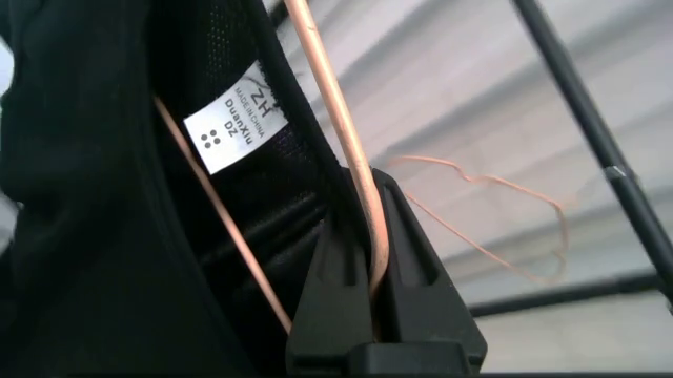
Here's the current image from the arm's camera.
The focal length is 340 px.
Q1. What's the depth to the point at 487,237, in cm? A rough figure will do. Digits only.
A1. 111

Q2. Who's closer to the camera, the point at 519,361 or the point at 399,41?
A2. point at 519,361

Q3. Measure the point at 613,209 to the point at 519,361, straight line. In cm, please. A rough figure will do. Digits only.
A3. 54

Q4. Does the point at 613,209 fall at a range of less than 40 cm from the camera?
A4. No.

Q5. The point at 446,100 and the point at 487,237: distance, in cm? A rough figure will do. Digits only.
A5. 49

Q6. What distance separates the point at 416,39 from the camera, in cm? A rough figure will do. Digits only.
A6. 125

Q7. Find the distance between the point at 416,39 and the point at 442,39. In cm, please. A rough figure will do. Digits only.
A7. 10

